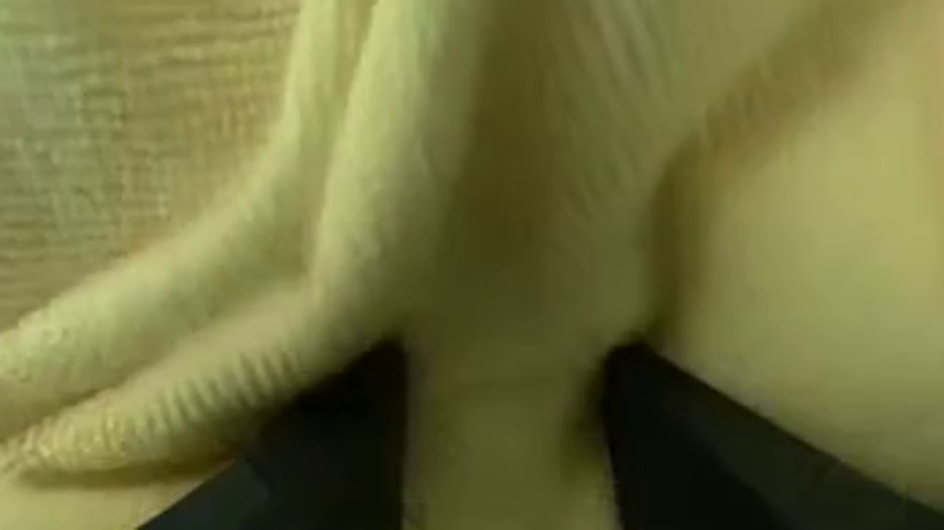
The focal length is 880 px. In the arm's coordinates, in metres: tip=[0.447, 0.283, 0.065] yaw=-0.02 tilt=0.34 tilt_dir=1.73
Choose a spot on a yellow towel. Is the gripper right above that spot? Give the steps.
Yellow towel: pixel (496, 504)
Going straight down, the gripper lands at: (516, 393)
Error right in the picture: about -0.002 m
Error up in the picture: about -0.011 m
Picture right, in the arm's axes = (cos(yaw), sin(yaw)) = (cos(-0.02), sin(-0.02)) = (1.000, -0.020)
Picture up, in the arm's axes = (-sin(yaw), cos(yaw)) = (0.020, 1.000)
Move = error right * picture right + error up * picture up = -0.002 * (1.000, -0.020) + (-0.011) * (0.020, 1.000) = (-0.002, -0.011) m
Target = tip + move = (0.447, 0.283) + (-0.002, -0.011) = (0.445, 0.272) m
Distance to move = sqrt((-0.002)^2 + (-0.011)^2) = 0.011 m
Lined up (within 0.02 m)? 0.011 < 0.02, so yes
